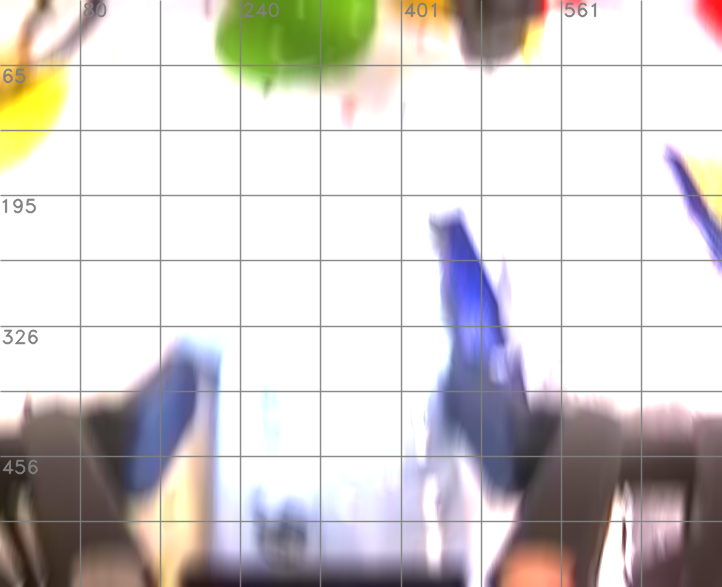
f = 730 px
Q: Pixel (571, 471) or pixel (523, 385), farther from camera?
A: pixel (523, 385)
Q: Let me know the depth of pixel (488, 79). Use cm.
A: ~21 centimetres
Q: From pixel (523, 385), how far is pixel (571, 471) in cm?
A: ~9 centimetres
